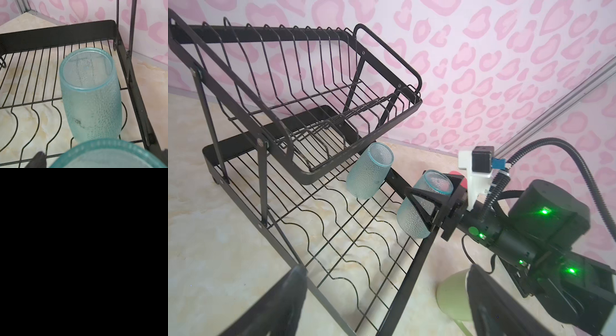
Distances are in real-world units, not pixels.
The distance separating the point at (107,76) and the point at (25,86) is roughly 8.8 inches.
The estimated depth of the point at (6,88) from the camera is 13.0 inches.
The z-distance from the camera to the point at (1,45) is 14.9 inches.
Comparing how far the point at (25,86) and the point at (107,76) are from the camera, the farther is the point at (25,86).
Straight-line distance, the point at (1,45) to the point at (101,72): 12.4 inches.
